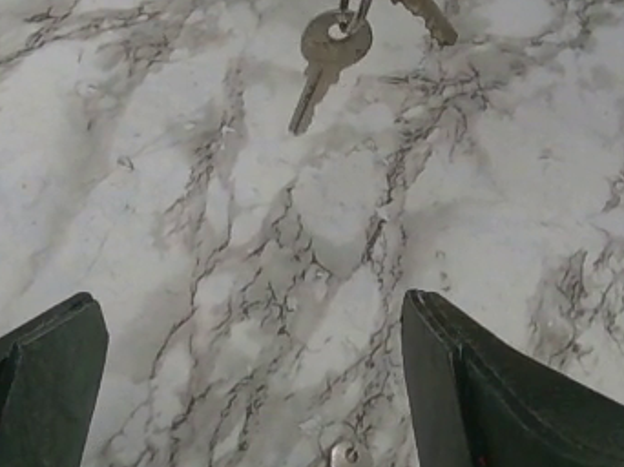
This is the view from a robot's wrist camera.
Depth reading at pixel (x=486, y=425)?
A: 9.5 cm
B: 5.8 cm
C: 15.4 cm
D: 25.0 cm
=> A
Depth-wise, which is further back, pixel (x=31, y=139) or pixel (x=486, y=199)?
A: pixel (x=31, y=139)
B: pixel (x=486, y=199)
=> B
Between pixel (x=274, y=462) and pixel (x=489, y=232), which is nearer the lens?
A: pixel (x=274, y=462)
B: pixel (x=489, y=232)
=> A
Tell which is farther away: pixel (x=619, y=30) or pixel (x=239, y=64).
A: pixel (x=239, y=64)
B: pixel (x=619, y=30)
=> B
